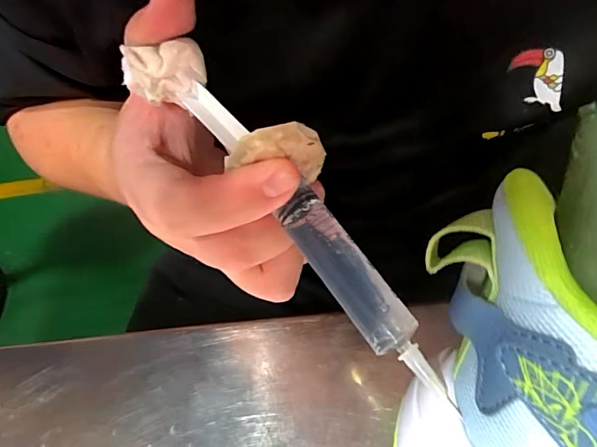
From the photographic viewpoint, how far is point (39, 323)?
4.198 feet

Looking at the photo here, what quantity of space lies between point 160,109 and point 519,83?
0.573ft

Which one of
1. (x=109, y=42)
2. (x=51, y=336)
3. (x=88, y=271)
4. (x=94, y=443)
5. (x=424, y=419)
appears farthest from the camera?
(x=88, y=271)

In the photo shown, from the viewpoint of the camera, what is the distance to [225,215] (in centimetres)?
14.0

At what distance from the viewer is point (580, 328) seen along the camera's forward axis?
0.322 ft

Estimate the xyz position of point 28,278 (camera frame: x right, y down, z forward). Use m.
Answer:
(-0.800, 0.164, 1.376)

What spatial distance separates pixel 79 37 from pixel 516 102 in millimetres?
230

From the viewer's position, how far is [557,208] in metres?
0.103

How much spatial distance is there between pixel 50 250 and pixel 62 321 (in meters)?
0.305

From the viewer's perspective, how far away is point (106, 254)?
170.9 centimetres

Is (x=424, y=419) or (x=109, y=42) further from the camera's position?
(x=109, y=42)

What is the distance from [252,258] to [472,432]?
90mm

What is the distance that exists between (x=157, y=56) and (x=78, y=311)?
56.64 inches

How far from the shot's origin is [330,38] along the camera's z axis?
23.0cm

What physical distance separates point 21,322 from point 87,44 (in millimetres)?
1237

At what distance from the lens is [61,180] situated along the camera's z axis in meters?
0.313

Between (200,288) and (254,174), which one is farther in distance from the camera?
(200,288)

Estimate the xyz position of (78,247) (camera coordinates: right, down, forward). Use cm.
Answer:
(-78.5, 8.6, 164.1)

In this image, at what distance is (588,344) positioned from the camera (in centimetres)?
9.7

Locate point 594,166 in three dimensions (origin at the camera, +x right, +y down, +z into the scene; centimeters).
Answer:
(6.6, -1.3, 9.4)

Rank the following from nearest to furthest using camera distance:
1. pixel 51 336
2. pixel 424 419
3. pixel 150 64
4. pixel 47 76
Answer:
pixel 424 419 < pixel 150 64 < pixel 47 76 < pixel 51 336

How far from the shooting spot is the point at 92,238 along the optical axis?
1.733m

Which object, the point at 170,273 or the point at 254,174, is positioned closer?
the point at 254,174
